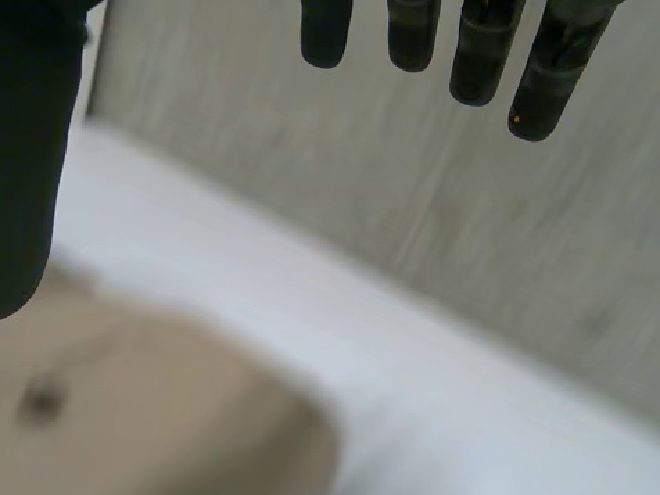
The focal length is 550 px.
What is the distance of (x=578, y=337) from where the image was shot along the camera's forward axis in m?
0.552

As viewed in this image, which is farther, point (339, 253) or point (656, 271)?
point (339, 253)

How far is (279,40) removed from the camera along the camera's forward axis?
0.685 meters

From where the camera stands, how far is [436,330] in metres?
0.576

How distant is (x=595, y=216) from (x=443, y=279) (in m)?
0.166

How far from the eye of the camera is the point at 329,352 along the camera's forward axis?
1.522ft

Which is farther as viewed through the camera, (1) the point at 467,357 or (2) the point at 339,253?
(2) the point at 339,253

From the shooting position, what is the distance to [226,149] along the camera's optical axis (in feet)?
2.452

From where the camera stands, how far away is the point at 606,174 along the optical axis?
1.718 feet

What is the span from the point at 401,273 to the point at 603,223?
21.6 cm

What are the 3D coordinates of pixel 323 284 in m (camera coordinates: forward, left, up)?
(0.589, 0.007, -0.040)

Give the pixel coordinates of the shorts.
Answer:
(75, 476)

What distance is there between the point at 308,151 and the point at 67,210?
291 millimetres

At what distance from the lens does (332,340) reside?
486 millimetres

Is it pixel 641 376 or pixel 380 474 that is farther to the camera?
pixel 641 376

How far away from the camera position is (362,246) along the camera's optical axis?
2.169 feet

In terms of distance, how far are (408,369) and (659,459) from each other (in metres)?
0.230

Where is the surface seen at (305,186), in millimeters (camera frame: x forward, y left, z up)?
(692, 31, 77)
